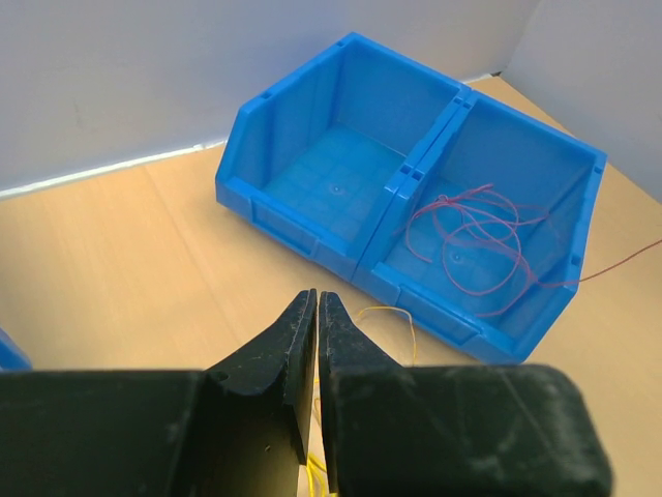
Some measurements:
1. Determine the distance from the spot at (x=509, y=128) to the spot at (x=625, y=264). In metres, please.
about 0.224m
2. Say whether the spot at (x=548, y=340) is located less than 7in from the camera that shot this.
no
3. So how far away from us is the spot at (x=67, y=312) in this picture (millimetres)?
about 326mm
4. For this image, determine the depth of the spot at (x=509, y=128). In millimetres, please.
about 425mm
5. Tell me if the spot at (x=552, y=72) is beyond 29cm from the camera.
yes
